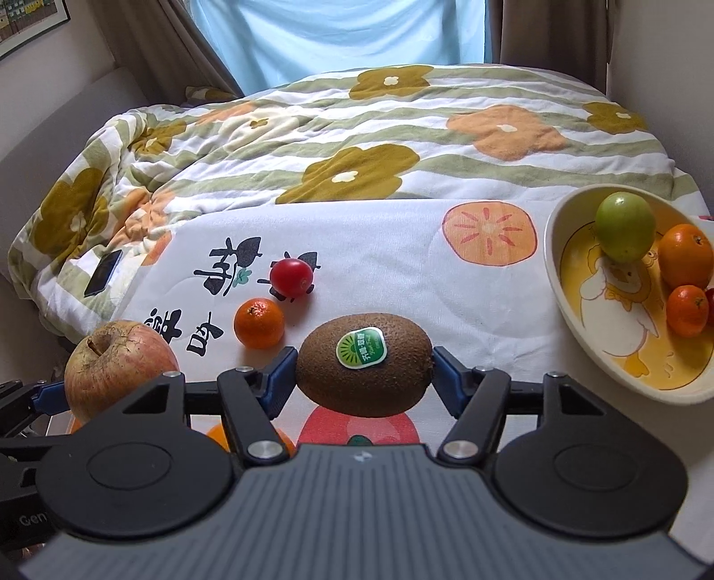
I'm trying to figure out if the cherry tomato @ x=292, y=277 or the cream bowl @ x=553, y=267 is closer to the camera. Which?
The cream bowl.
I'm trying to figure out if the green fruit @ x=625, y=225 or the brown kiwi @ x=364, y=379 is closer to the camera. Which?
The brown kiwi.
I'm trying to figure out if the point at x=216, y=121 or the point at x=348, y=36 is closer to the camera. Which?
The point at x=216, y=121.
